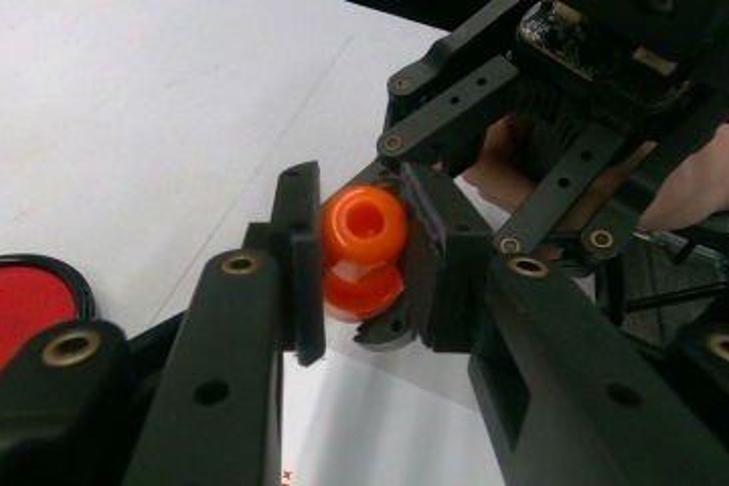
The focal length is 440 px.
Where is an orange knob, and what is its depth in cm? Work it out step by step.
Pixel: (363, 223)
Edges: (364, 187), (364, 318)
Span in the image = 318 - 187 = 131 px
Real span ~ 3.2 cm
Distance = focal length * real span / span in the image = 440 * 3.2 / 131 = 10.7 cm
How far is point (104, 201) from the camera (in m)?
0.225
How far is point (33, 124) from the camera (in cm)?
24.9
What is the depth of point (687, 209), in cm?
15.6
